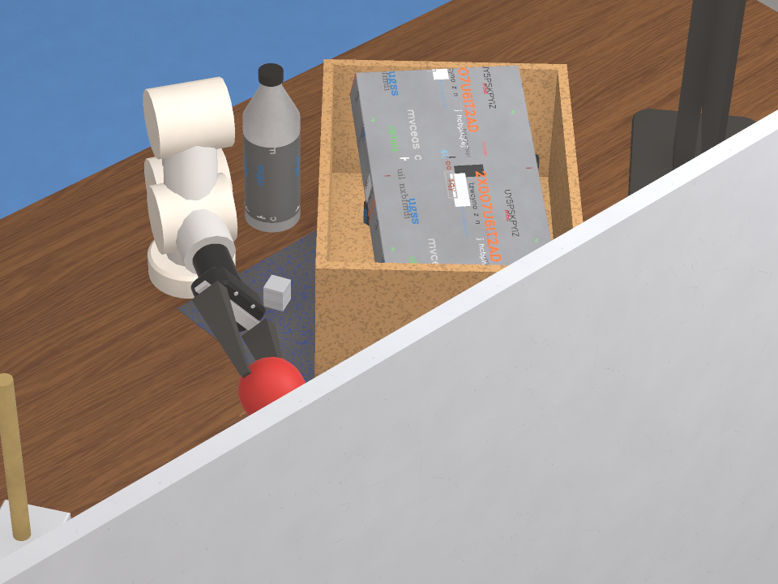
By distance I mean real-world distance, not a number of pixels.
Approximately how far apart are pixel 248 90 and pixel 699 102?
1.711 metres

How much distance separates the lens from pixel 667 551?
7.713 feet

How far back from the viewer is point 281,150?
8.825ft

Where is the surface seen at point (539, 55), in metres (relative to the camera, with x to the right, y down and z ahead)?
(0.207, -0.325, 3.074)

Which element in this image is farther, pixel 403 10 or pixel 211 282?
pixel 403 10

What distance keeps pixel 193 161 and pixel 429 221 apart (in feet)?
0.920

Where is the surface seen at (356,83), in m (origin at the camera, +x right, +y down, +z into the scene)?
(-0.038, -0.247, 2.643)

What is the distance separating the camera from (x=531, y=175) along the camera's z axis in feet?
8.609

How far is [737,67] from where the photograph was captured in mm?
3064

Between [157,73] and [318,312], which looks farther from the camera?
[157,73]

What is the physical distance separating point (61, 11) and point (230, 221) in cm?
211.6

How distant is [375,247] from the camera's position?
2.594m

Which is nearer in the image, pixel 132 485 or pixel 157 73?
pixel 132 485

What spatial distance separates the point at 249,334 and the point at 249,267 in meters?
0.228

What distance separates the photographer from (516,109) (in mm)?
2660

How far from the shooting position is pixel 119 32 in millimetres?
4499

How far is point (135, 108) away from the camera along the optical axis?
14.129ft
